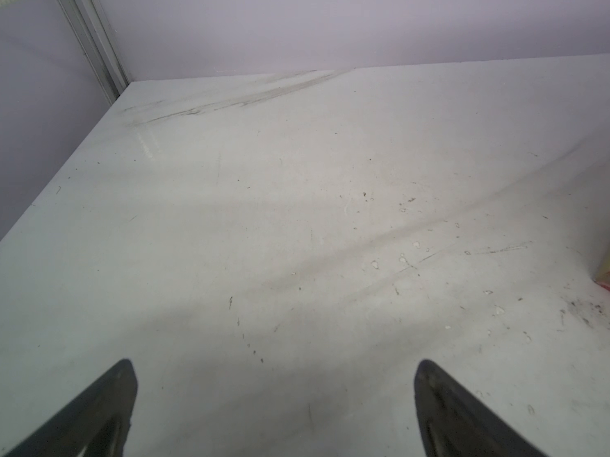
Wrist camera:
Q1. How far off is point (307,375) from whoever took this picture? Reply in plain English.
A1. The range from the camera to point (307,375) is 15.0 cm.

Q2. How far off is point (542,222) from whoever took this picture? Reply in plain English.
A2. The range from the camera to point (542,222) is 21.1 cm.

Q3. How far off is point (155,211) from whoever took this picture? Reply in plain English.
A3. The range from the camera to point (155,211) is 22.0 cm.

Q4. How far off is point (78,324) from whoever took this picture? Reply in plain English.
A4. The range from the camera to point (78,324) is 16.4 cm.

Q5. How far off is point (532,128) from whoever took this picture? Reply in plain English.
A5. The range from the camera to point (532,128) is 27.7 cm.

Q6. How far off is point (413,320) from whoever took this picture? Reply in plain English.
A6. The range from the camera to point (413,320) is 16.8 cm.

